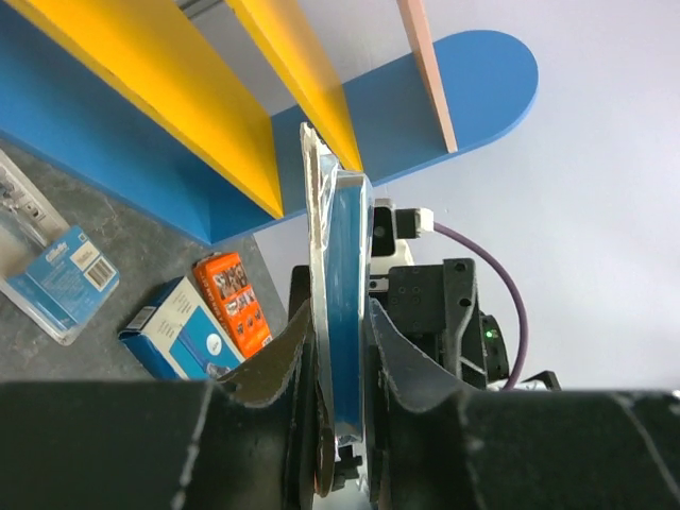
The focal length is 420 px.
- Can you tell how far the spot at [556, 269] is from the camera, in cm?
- 78.1 centimeters.
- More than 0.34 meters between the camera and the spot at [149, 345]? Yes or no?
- Yes.
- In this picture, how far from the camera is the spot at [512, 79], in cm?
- 55.3 centimeters.
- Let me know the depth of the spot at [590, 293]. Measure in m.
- 0.780 meters.
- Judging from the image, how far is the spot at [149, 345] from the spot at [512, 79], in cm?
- 56.0 centimeters.
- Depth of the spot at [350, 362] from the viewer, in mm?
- 124 millimeters.
